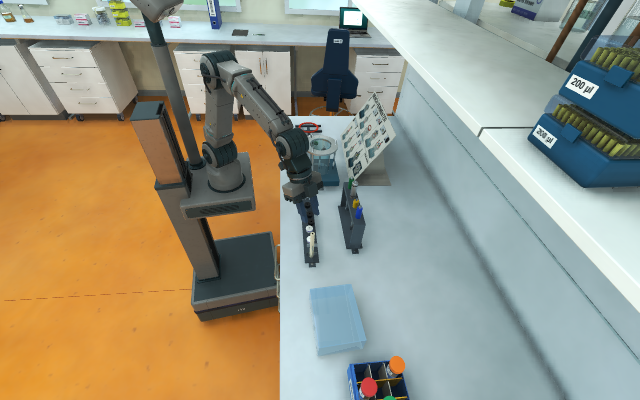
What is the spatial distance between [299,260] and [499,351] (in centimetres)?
64.8

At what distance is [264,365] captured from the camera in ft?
5.063

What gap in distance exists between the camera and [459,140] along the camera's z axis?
44.88 inches

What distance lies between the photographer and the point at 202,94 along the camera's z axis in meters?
3.096

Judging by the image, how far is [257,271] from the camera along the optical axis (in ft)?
5.495

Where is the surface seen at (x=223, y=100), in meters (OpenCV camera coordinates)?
(-0.310, -0.319, 0.903)

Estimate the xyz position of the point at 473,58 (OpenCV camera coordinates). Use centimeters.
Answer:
(39.8, -36.7, 73.0)

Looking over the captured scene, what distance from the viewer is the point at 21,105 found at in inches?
118.41

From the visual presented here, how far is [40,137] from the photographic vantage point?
2966 mm

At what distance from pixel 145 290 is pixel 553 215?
2.116 meters

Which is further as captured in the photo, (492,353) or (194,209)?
(194,209)

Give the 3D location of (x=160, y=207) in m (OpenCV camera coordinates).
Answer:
(-1.326, 0.062, 2.340)

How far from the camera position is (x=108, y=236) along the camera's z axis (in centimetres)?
210.4

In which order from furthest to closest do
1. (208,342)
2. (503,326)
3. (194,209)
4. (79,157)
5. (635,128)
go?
(79,157), (208,342), (194,209), (503,326), (635,128)

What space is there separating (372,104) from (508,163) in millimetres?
1052

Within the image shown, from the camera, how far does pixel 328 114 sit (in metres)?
3.657

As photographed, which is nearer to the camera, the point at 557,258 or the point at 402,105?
the point at 557,258

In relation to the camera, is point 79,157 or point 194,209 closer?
point 194,209

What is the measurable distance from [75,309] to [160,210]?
0.857m

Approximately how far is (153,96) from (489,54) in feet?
13.626

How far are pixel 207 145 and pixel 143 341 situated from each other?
126.6 cm

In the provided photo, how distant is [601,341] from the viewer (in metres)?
0.637

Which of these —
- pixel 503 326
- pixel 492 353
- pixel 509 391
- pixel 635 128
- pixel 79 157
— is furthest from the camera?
pixel 79 157
